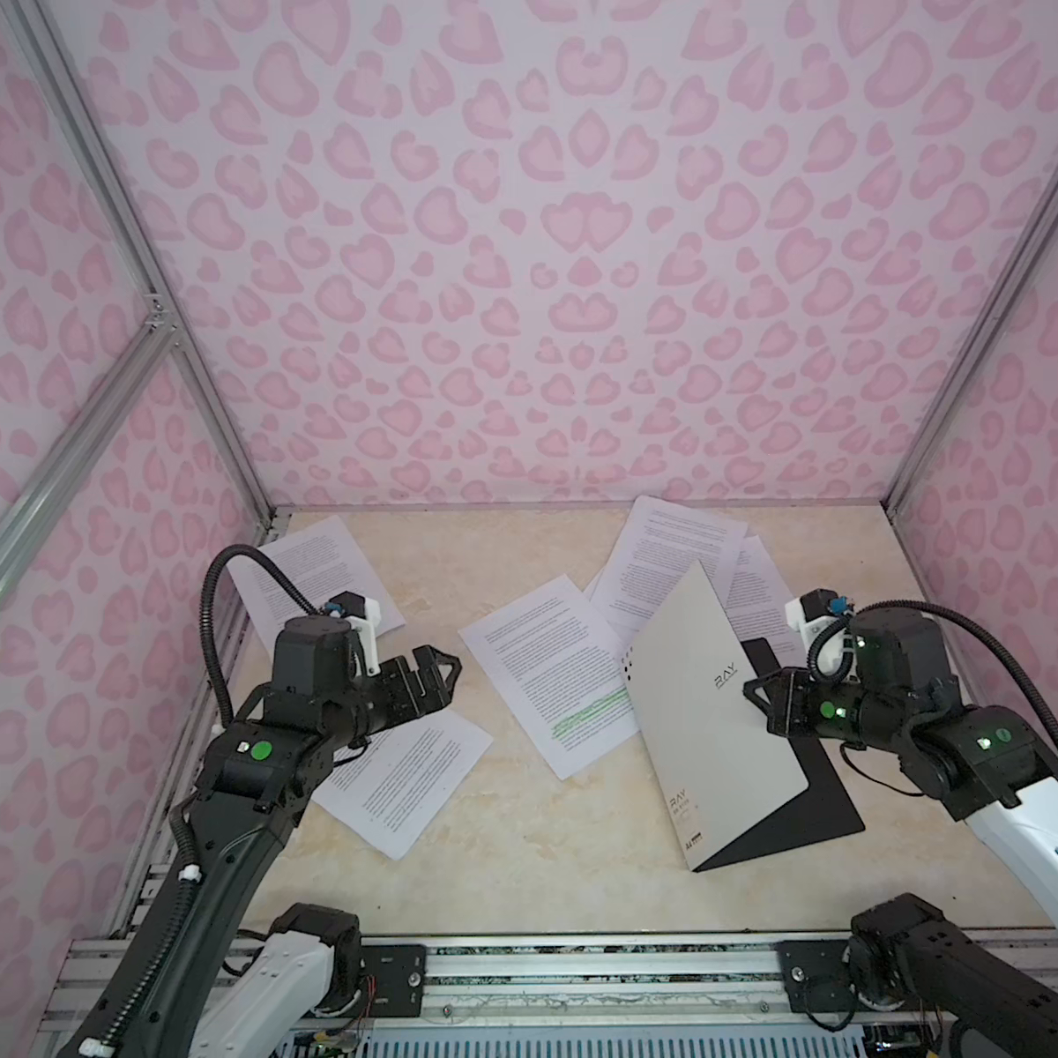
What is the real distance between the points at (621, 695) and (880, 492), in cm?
68.2
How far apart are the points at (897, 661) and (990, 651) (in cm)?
9.7
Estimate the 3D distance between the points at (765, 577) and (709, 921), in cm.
55.5
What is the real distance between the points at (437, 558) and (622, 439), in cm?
38.6
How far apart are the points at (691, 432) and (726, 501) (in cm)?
18.5
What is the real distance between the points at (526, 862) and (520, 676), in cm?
26.8
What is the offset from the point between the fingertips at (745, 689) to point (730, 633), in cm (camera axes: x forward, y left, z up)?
2.8, 0.9, 5.9
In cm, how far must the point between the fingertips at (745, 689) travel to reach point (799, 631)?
10.7
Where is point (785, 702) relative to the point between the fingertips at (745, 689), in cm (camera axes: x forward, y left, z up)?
-10.8, -0.5, 0.8
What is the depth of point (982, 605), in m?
1.049
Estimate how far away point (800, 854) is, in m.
0.837
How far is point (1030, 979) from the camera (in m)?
0.551
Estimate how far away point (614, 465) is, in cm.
120.6
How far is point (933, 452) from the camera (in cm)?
114.6
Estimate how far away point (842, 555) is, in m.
1.169
